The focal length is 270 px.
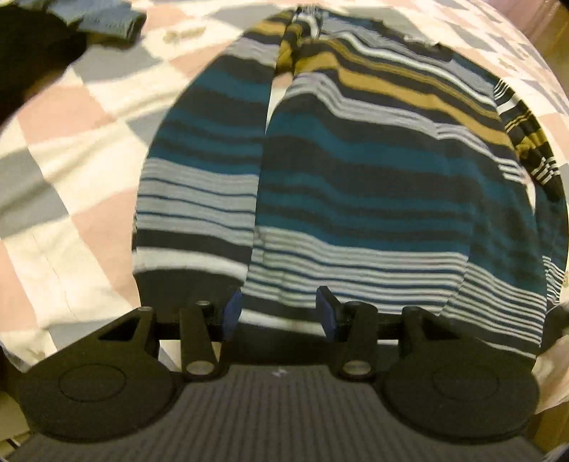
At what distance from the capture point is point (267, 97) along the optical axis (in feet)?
0.852

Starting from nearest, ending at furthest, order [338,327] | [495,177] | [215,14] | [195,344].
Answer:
[195,344]
[338,327]
[495,177]
[215,14]

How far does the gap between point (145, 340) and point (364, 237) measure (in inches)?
7.47

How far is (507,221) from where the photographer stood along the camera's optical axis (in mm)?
239

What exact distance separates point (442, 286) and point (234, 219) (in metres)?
0.194

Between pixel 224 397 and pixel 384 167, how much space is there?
0.795 feet

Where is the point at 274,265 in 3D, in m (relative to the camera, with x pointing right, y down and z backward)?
(-0.008, 0.027, -0.210)

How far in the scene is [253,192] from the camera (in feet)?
0.744

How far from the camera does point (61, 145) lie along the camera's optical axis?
0.217m

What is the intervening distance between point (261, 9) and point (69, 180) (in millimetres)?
373

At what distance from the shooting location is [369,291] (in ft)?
0.684

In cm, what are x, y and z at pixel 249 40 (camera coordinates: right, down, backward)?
(-4.6, -25.1, -28.7)

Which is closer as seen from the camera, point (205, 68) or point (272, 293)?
point (272, 293)

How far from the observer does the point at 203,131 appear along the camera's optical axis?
0.240 m

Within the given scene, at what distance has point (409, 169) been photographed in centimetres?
24.4

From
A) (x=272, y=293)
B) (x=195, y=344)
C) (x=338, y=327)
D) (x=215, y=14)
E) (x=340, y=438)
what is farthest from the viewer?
(x=215, y=14)

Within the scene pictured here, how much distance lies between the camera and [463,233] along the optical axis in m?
0.227

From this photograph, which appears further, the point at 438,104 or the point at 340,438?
the point at 438,104

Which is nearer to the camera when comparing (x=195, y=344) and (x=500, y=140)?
(x=195, y=344)

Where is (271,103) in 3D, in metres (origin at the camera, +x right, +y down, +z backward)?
(-0.013, -0.137, -0.266)

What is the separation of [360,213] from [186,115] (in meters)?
0.193

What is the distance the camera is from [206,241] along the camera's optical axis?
212 millimetres

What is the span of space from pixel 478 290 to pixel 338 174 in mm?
184
